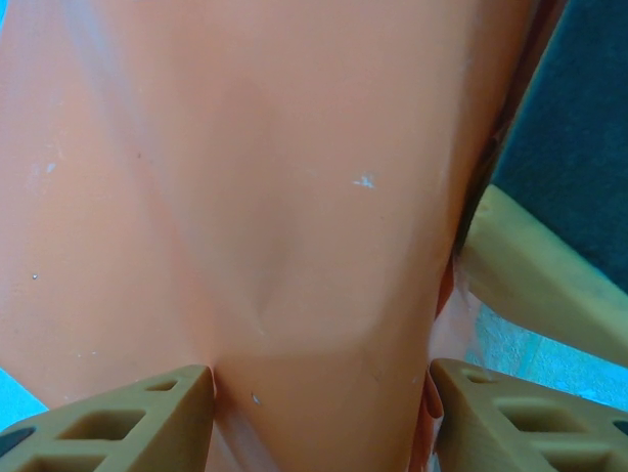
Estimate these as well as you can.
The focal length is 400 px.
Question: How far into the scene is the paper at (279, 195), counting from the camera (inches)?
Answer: 3.2 inches.

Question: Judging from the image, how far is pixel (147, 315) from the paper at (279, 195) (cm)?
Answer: 5.3 centimeters.

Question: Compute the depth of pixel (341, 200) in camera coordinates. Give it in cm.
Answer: 7.4 centimeters.

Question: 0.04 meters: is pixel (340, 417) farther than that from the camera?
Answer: Yes.

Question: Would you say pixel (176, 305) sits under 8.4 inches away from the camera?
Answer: Yes.

